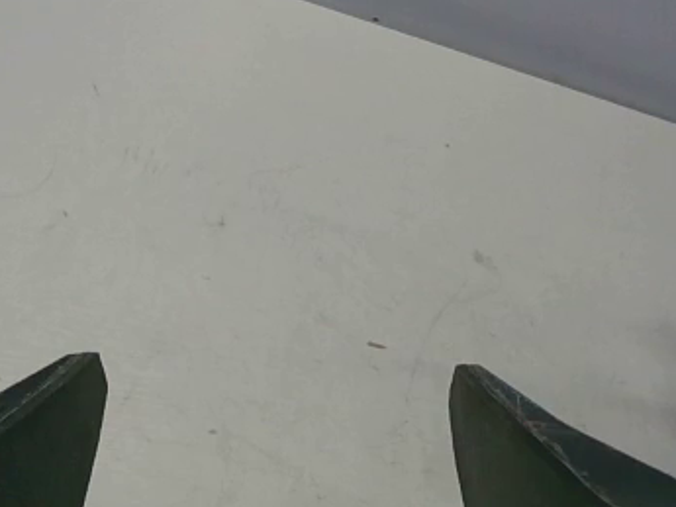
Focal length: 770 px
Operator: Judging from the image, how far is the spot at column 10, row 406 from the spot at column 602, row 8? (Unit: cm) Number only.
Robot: 74.2
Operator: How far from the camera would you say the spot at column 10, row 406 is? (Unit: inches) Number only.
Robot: 4.4
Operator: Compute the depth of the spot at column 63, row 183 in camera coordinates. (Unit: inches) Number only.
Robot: 18.0
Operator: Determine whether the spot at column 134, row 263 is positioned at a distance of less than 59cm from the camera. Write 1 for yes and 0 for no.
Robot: 1
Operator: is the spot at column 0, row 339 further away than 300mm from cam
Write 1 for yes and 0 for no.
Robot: 1
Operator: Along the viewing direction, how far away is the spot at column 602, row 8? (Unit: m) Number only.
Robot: 0.742
